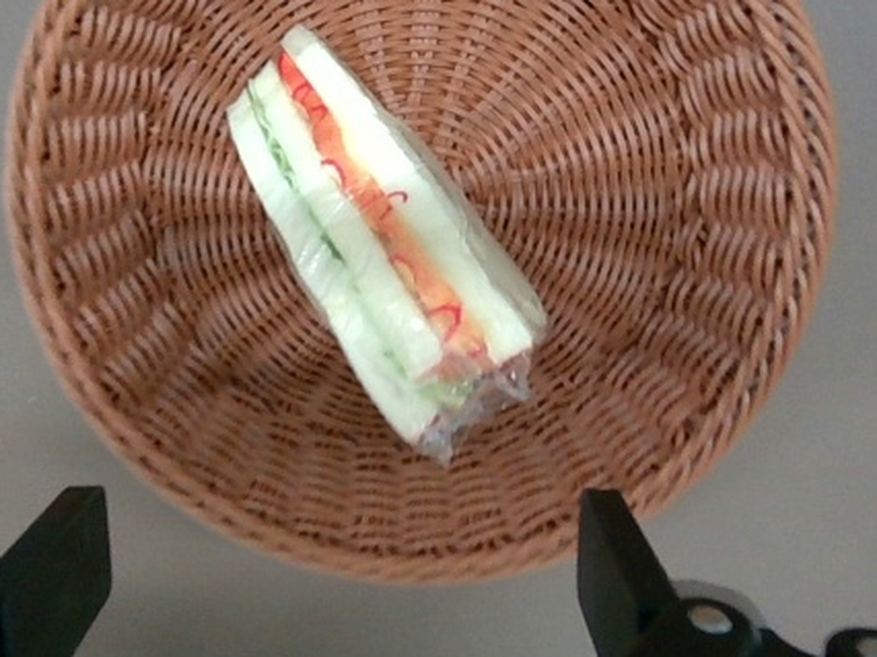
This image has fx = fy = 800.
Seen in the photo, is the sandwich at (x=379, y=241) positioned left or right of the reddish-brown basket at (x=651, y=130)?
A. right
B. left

B

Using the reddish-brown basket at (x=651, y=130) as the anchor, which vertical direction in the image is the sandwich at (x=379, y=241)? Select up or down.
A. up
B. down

B

